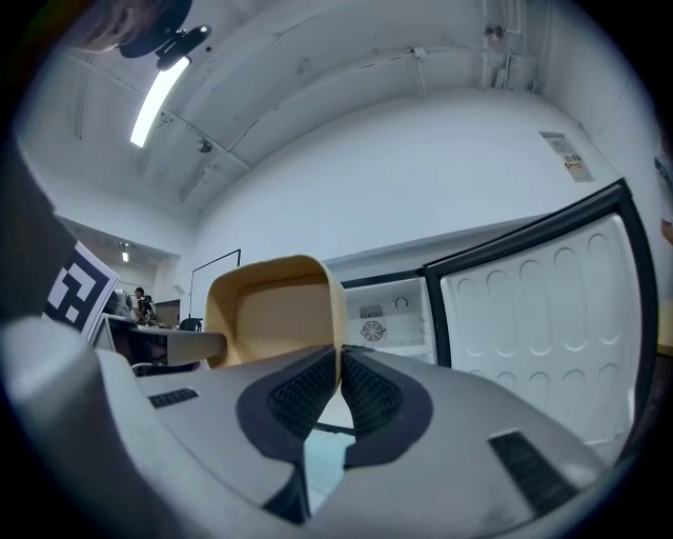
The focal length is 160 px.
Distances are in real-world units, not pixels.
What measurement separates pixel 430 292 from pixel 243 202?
7.140 feet

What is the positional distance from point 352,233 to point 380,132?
3.223ft

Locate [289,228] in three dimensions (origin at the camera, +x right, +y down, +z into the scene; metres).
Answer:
(-0.397, -0.329, 1.281)

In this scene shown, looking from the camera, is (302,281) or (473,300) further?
(473,300)

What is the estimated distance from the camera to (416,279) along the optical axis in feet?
1.219

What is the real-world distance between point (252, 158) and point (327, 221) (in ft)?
5.517

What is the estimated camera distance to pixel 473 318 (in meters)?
0.232

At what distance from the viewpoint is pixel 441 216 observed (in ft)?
2.643

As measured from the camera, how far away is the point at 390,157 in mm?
1014

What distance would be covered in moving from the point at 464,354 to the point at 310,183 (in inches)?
58.15

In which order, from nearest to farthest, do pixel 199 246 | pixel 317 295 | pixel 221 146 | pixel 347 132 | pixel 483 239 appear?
1. pixel 317 295
2. pixel 483 239
3. pixel 347 132
4. pixel 221 146
5. pixel 199 246

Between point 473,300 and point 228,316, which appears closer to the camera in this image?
point 228,316

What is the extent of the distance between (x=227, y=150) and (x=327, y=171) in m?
1.491

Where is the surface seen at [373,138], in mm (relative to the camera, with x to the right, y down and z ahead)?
(312, -1100, 1110)

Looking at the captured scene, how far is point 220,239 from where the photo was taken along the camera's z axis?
1.838 m

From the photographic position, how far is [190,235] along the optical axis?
7.897ft

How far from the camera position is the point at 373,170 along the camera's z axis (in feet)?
3.459

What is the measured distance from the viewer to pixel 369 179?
105.3 centimetres

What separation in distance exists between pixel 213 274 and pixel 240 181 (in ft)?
4.678

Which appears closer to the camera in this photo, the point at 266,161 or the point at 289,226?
the point at 289,226

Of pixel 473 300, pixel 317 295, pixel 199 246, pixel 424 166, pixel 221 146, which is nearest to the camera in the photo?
pixel 317 295

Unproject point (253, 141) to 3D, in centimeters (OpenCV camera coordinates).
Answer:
(-102.2, -155.7, 151.6)

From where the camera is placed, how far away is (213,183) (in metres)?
2.014
